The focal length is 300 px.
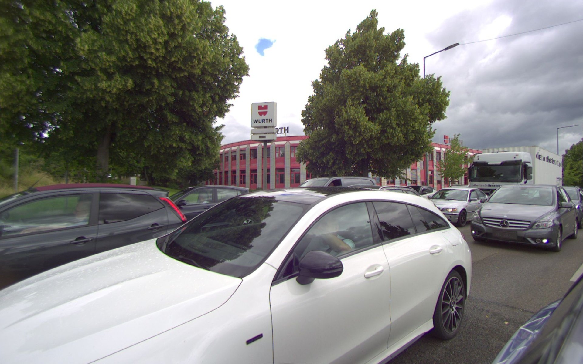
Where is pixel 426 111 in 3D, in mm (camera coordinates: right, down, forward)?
(8388, -3880, 18153)

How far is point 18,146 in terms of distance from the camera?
1057 centimetres

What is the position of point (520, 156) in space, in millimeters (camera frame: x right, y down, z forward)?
(11720, -1082, 15169)

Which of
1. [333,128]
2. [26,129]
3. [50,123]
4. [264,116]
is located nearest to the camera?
[26,129]

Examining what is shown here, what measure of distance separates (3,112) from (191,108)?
5.96m

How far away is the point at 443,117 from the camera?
18.4 metres

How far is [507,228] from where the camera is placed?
276 inches

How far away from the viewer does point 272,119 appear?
2609cm

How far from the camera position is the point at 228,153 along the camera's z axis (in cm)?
4594

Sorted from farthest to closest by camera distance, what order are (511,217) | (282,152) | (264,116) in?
(282,152)
(264,116)
(511,217)

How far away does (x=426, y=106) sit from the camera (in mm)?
16993

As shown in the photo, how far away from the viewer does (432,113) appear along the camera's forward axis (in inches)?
732

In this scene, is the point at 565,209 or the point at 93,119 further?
the point at 93,119

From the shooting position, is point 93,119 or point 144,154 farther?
point 144,154

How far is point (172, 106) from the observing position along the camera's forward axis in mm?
10578

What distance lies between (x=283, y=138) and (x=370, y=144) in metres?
24.1

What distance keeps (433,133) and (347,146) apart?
7578mm

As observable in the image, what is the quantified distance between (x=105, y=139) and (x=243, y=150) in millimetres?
32076

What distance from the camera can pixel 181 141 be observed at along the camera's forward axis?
11.2 m

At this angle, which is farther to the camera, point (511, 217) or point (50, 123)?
point (50, 123)

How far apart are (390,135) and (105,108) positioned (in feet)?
43.0

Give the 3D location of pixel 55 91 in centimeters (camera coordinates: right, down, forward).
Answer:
(-754, -274, 980)

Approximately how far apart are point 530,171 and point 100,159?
19479 mm
